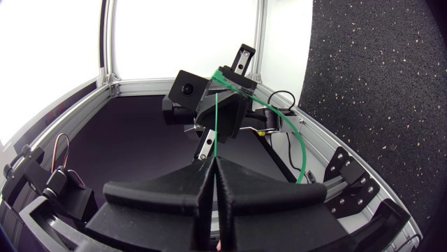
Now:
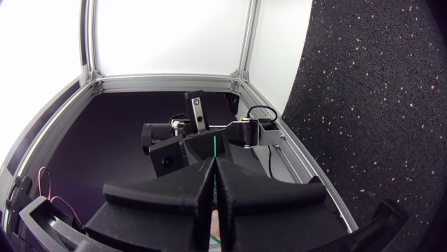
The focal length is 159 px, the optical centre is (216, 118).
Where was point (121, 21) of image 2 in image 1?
[140, 27]
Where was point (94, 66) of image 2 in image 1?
[111, 69]
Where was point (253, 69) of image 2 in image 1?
[264, 70]
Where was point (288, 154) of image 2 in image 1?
[308, 135]
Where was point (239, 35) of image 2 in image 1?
[250, 40]
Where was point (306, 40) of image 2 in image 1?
[312, 34]
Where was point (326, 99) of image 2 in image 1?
[336, 77]
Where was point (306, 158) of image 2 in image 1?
[327, 134]
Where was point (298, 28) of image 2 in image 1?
[303, 25]
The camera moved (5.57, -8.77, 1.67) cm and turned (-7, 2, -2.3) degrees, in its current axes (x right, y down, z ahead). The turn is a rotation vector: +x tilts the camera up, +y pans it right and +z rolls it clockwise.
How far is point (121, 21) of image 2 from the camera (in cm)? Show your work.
Same point in image 1: (140, 27)
Lens distortion: too large to triangulate
Depth by eye ≈ 51.4 cm
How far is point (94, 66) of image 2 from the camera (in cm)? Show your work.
Same point in image 1: (111, 69)
Lens distortion: too large to triangulate
Depth by eye ≈ 56.1 cm
